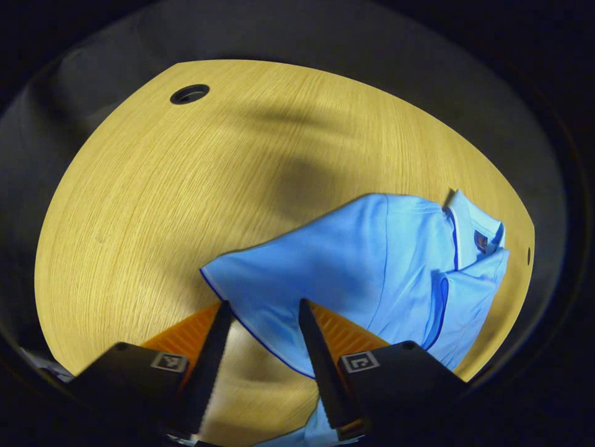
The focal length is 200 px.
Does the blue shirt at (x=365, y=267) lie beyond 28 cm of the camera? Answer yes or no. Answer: no
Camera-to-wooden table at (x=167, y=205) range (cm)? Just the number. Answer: 14.1
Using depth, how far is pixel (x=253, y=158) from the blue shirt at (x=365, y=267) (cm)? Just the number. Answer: 14.0
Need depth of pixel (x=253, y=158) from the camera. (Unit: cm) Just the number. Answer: 16.2
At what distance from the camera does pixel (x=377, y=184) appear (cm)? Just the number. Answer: 17.1
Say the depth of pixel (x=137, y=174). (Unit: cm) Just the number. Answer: 14.4
